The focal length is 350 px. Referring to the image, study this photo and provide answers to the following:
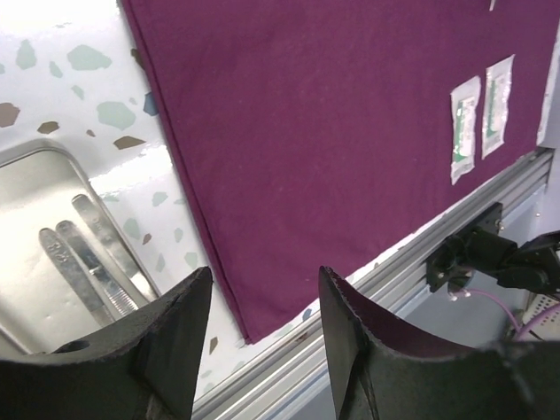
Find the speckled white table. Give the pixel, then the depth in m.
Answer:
(49, 77), 0.187 m

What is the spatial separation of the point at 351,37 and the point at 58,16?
214mm

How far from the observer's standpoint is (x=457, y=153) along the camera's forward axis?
1.473 feet

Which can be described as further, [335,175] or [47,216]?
[335,175]

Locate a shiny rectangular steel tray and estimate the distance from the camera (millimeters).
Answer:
(31, 201), 200 millimeters

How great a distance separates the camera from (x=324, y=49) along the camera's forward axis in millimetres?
281

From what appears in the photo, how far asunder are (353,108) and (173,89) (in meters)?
0.169

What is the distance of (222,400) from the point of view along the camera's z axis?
352 millimetres

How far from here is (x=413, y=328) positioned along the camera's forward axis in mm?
83

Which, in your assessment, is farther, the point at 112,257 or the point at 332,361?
the point at 112,257

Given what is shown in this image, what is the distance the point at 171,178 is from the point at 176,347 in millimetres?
169

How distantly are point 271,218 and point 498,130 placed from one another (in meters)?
0.401

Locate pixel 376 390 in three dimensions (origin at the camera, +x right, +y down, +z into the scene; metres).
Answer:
(0.018, 0.034, 0.064)

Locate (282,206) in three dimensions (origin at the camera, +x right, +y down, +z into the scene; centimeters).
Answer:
(0.2, -0.3, 30.6)

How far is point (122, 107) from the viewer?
0.212 meters

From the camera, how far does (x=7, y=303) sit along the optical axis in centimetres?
20.9

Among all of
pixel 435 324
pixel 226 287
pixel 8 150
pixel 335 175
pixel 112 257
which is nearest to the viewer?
pixel 8 150

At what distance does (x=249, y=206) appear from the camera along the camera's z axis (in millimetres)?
286

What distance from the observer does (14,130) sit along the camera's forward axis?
186mm
